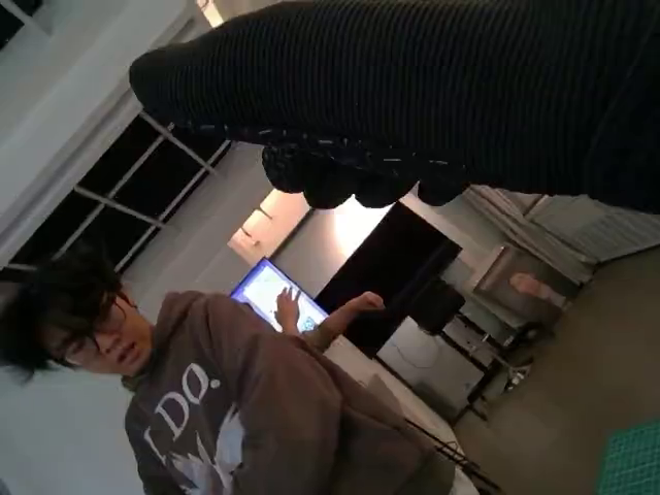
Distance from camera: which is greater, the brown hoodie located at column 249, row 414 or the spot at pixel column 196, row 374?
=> spot at pixel column 196, row 374
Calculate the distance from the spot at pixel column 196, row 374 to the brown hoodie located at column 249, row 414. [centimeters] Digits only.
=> 15.1
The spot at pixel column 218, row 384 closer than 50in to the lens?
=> yes
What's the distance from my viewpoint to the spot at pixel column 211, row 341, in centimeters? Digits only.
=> 70.7
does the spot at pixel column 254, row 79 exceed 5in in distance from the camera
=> no
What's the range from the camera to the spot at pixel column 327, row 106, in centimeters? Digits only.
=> 7.0
